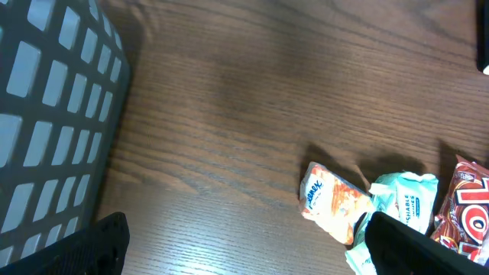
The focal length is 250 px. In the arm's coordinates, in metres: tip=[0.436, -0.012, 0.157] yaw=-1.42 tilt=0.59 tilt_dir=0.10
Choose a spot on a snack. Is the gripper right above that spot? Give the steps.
Snack: at (335, 203)
Where the gripper would land: (239, 191)
Gap right in the image ~ 0.084 m
Gap up in the image ~ -0.007 m
Image right, in the arm's axes = (cos(yaw), sin(yaw)) = (cos(-1.42), sin(-1.42)) = (0.150, -0.989)
Image up, in the arm's axes = (-sin(yaw), cos(yaw)) = (0.989, 0.150)
Move = gap right * image right + gap up * image up = 0.084 * (0.150, -0.989) + (-0.007) * (0.989, 0.150) = (0.006, -0.084) m
Target = tip + move = (0.436, -0.012) + (0.006, -0.084) = (0.442, -0.096) m
Length of the move = sqrt(0.006**2 + (-0.084)**2) = 0.084 m
Lined up (within 0.02 m)? 0.084 >= 0.02, so no
